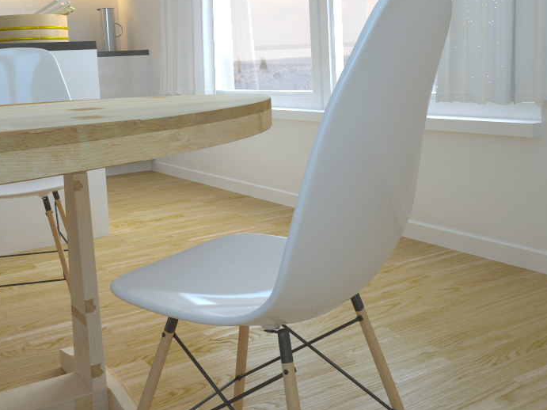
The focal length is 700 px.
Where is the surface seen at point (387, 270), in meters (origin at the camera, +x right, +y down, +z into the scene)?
(0.43, 0.24, 2.71)

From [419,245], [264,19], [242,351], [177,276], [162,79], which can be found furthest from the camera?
[162,79]

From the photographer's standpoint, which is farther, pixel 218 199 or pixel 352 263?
pixel 218 199

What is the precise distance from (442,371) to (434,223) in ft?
4.08

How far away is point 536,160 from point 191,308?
1.88 metres

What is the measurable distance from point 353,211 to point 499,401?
98cm

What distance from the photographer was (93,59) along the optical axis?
3272mm

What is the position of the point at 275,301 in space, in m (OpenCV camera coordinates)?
(0.00, 0.12, 0.88)

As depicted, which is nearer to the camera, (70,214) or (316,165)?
(316,165)

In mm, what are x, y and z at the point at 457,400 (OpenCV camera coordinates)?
(427, 451, 1706)

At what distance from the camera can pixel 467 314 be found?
2.23 metres

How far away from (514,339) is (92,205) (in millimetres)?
2091

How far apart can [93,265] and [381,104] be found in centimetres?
91

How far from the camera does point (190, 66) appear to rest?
14.7ft

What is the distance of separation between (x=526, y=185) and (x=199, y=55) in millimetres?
2455

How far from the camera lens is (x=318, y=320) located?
2231 mm

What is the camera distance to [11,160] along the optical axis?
95 cm

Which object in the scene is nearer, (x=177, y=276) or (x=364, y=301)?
(x=177, y=276)

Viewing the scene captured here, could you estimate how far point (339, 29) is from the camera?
348 centimetres

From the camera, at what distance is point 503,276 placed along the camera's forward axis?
2.57 meters

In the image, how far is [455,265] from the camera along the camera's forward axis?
8.95 ft

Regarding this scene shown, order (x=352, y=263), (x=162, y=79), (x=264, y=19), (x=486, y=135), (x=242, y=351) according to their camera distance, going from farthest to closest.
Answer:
(x=162, y=79)
(x=264, y=19)
(x=486, y=135)
(x=242, y=351)
(x=352, y=263)

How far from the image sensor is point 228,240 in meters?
1.34
